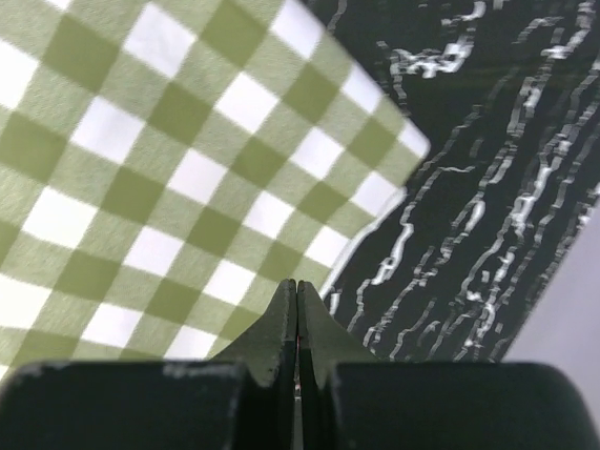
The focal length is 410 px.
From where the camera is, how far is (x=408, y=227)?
0.307 metres

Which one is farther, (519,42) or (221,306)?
(519,42)

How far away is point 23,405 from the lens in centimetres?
3.2

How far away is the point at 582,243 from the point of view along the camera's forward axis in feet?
1.384

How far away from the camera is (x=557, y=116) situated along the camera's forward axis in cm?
34.4

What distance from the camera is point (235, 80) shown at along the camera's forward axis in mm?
212

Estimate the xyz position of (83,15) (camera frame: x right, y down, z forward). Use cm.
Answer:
(-9.3, -9.0, 17.8)

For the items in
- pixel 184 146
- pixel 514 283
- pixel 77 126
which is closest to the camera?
pixel 77 126

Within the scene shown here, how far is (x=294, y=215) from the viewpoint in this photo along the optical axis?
0.259 metres

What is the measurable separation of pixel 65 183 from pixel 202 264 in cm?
8.3

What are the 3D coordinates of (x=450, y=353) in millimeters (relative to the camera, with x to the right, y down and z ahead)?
(139, 119, 375)

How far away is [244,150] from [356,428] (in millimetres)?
210

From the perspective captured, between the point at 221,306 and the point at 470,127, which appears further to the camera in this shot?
the point at 470,127

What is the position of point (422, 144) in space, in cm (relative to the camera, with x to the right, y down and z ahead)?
(7.8, -5.1, 26.3)

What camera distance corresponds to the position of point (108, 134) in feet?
0.643

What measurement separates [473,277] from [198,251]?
0.244 metres

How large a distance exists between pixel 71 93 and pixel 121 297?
0.106 m

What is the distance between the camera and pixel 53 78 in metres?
0.181

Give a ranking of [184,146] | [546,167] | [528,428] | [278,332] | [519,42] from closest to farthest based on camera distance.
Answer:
1. [528,428]
2. [278,332]
3. [184,146]
4. [519,42]
5. [546,167]

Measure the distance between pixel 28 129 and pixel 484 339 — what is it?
0.396 m

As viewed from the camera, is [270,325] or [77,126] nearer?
[270,325]

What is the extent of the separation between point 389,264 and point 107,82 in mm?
218

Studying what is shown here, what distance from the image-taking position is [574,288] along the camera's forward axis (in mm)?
433
